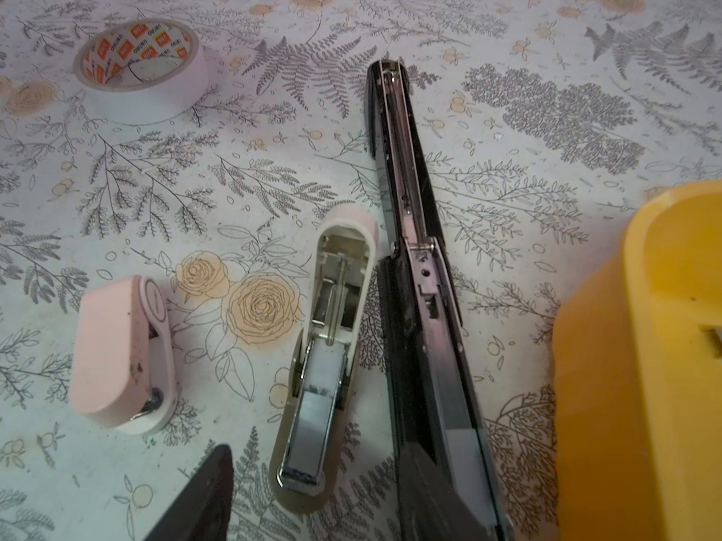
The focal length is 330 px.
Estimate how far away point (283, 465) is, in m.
0.126
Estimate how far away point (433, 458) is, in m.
0.125
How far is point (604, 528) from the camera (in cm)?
9.7
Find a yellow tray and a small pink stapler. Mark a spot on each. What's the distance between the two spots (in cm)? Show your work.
Yellow tray: at (667, 514), depth ≈ 7.5 cm
Small pink stapler: at (124, 383), depth ≈ 11.8 cm
Gap in the image plane ≈ 15.1 cm
Depth gap = 11.8 − 7.5 = 4.3 cm
Distance = √(gap in the image plane² + depth gap²) = √(15.1² + 4.3²) = 15.7 cm
